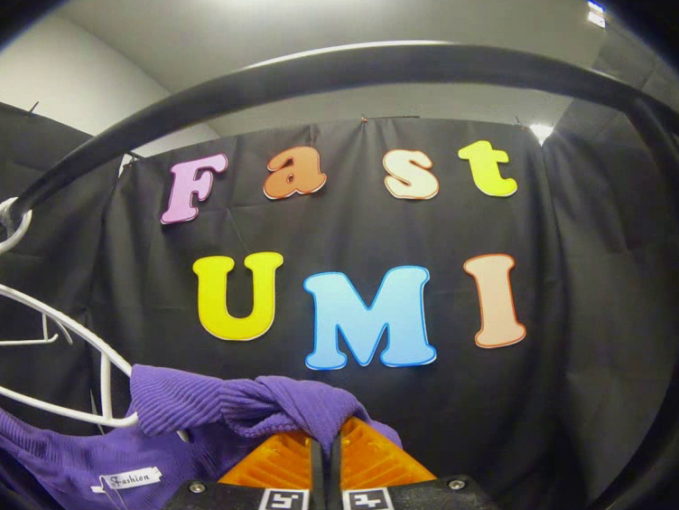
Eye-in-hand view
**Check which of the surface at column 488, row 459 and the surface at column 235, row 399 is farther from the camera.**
The surface at column 488, row 459

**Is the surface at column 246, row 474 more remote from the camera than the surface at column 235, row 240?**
Nope

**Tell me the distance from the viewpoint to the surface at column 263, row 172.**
Approx. 109.1 cm

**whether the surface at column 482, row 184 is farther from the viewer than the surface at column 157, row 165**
Nope

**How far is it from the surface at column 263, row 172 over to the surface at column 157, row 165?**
Approx. 62.0 cm

